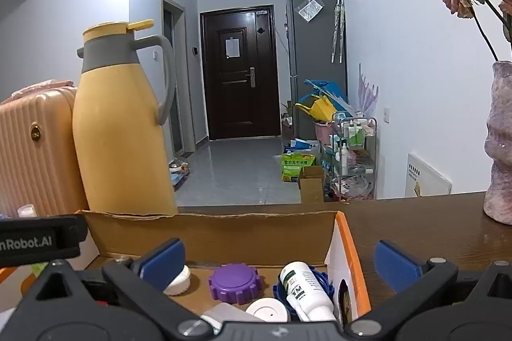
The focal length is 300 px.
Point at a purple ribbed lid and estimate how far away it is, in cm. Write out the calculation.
Pixel: (233, 281)
Edges: (208, 286), (263, 282)
Apparent size = √((263 - 208)² + (286 - 282)²) = 55 px
Actual size ≈ 5.4 cm
Distance from the camera = focal length × actual size / apparent size = 300 × 5.4 / 55 = 29.5 cm
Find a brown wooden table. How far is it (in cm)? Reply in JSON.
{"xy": [458, 242], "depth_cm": 32.9}
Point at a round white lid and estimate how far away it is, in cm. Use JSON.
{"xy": [268, 309], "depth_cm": 19.9}
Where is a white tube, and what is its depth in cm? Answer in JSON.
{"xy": [307, 290], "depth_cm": 21.9}
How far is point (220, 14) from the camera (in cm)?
397.8
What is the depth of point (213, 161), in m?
3.559
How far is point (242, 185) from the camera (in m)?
2.769
